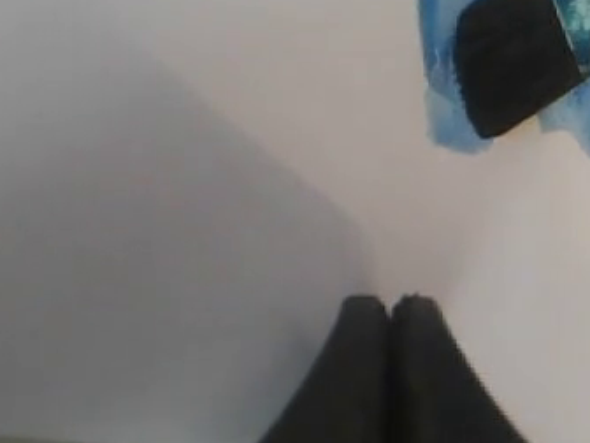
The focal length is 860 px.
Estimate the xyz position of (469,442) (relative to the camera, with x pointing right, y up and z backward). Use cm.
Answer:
(1.6, -2.0, -8.2)

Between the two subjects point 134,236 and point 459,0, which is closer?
point 134,236

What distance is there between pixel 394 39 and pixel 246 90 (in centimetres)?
2.7

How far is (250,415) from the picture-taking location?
0.118 m

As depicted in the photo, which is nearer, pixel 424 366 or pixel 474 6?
pixel 424 366

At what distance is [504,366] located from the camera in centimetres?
14.7

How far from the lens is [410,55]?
0.428ft

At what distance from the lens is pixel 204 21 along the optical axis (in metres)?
0.111

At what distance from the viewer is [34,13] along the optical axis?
99 millimetres

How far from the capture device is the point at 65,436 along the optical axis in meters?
0.105

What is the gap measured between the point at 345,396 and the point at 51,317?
3.5 cm

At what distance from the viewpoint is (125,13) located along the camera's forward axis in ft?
0.344

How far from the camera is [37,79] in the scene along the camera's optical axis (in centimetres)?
10.0

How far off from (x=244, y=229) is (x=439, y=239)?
3.6cm

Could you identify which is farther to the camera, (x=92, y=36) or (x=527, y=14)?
(x=527, y=14)

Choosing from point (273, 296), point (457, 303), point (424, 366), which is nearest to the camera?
point (424, 366)

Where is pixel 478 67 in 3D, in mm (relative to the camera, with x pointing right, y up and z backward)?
(29, 25, -135)

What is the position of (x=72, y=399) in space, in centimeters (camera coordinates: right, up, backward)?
(-2.5, -2.0, -10.5)

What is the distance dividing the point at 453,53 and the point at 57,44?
0.064 metres

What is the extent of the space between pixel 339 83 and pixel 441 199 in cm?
2.7

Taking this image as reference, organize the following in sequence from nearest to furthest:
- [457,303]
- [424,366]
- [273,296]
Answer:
1. [424,366]
2. [273,296]
3. [457,303]

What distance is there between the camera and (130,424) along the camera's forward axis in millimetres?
109
